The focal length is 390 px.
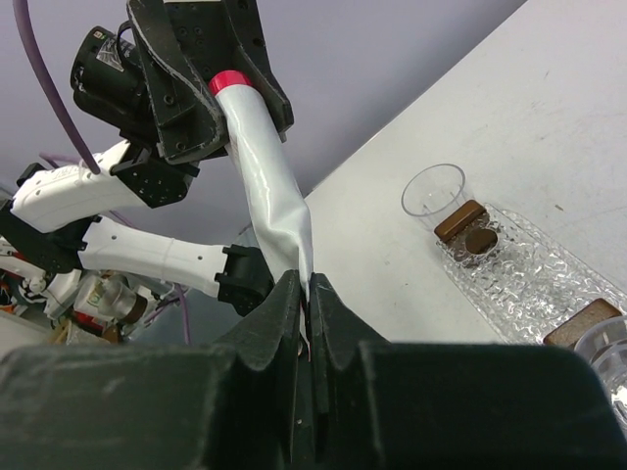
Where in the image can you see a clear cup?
(436, 191)

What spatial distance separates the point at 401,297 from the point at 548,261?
0.601 ft

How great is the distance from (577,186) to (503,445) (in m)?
0.531

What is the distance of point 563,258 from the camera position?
1.387 feet

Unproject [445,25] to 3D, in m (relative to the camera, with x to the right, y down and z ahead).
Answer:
(0.264, -0.411, 0.755)

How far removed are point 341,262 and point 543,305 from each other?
0.307m

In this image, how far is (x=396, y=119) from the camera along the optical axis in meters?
0.767

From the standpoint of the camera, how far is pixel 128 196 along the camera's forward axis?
411 mm

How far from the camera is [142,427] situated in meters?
0.029

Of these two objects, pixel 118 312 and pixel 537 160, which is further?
pixel 118 312

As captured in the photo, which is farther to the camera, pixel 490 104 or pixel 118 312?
pixel 118 312

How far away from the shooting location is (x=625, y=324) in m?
0.295

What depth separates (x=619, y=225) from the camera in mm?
406

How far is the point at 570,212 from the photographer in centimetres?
44.6

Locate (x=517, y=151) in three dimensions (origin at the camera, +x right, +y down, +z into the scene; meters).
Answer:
(0.291, -0.116, 0.540)

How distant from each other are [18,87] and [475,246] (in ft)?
2.442

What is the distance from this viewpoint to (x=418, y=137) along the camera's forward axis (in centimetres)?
69.2

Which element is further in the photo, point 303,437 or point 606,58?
point 606,58
